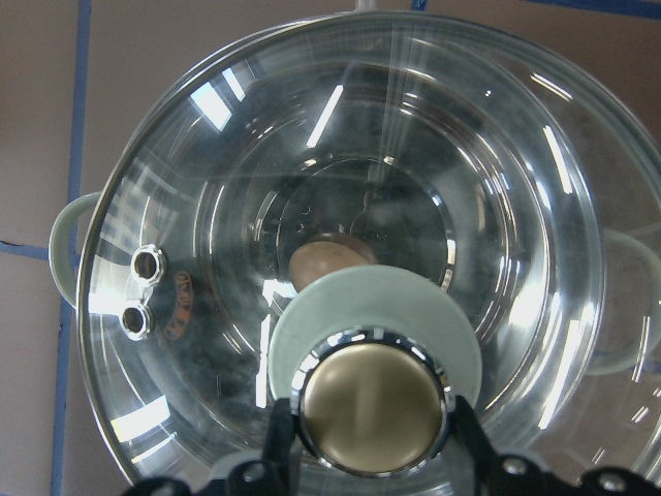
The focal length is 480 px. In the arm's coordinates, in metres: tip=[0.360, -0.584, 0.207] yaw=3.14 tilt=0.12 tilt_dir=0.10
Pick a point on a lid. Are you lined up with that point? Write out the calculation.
Lid: pixel (217, 181)
Where the gripper would land: (369, 424)
Offset right in the image ≈ -0.086 m
Offset up in the image ≈ 0.085 m
Image right, in the arm's axes = (cos(yaw), sin(yaw)) = (cos(3.14), sin(3.14)) = (-1.000, 0.002)
Image up, in the arm's axes = (-sin(yaw), cos(yaw)) = (-0.002, -1.000)
Move = offset right × image right + offset up × image up = -0.086 × (-1.000, 0.002) + 0.085 × (-0.002, -1.000) = (0.086, -0.085) m
Goal = tip + move = (0.360, -0.584) + (0.086, -0.085) = (0.446, -0.669) m
Length of the move = √(0.086² + (-0.085)²) = 0.121 m
Lined up (within 0.02 m)? 0.121 ≥ 0.02, so no
